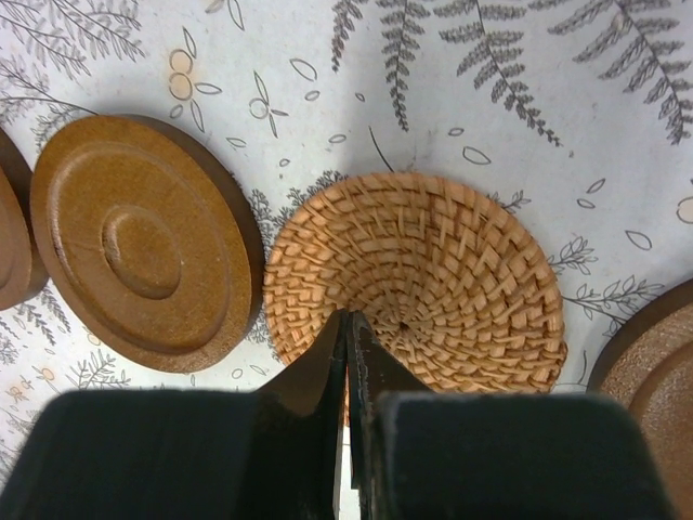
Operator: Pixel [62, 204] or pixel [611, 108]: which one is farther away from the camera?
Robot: pixel [62, 204]
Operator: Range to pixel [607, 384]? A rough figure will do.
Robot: 126 millimeters
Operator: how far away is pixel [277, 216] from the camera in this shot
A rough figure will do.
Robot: 154 millimeters
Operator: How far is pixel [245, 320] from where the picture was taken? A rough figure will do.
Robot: 162 millimeters
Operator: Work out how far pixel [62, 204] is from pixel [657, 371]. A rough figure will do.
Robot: 222 millimeters
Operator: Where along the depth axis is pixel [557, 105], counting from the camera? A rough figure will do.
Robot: 113 millimeters
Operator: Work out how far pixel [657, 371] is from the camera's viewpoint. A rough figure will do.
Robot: 120 millimeters
